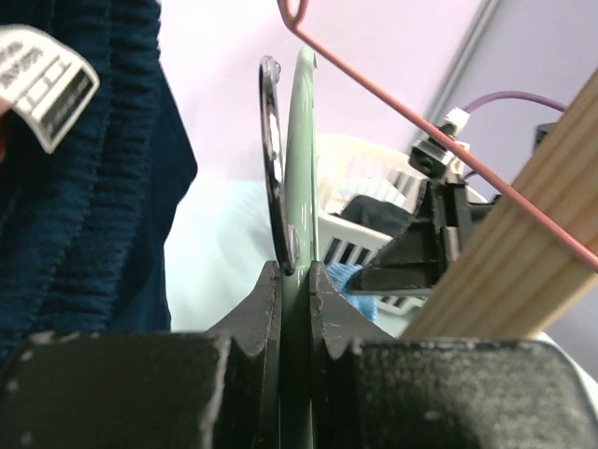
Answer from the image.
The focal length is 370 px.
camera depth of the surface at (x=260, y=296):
106 mm
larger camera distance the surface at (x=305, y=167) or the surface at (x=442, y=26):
the surface at (x=442, y=26)
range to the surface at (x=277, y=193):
106 mm
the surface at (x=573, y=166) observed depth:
139 mm
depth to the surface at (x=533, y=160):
155 mm
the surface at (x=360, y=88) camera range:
816 mm
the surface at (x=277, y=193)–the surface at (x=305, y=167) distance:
38 mm
